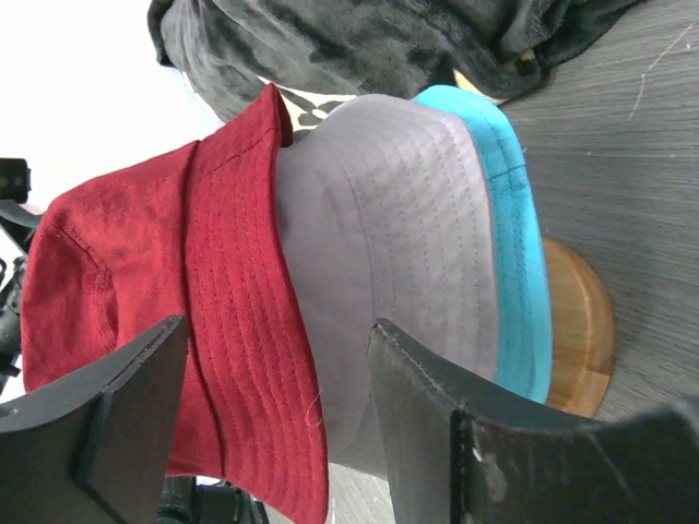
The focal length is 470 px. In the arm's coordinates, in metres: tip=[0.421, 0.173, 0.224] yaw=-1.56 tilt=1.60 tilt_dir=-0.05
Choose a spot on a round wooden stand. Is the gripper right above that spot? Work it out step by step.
Round wooden stand: pixel (580, 305)
Spot straight below the gripper: (675, 448)
Error right in the image ≈ 0.005 m (as if seen from straight overhead; perspective puts the point's pixel left of the landing spot)
Error up in the image ≈ 0.075 m
Image right, in the arm's axes = (cos(yaw), sin(yaw)) = (cos(-1.56), sin(-1.56)) = (0.011, -1.000)
Image up, in the arm's axes = (-sin(yaw), cos(yaw)) = (1.000, 0.011)
Move = error right * image right + error up * image up = 0.005 * (0.011, -1.000) + 0.075 * (1.000, 0.011) = (0.075, -0.004) m
Target = tip + move = (0.421, 0.173) + (0.075, -0.004) = (0.496, 0.169) m
Distance to move = sqrt(0.075^2 + (-0.004)^2) = 0.075 m
Lined up (within 0.02 m)? 0.075 >= 0.02, so no
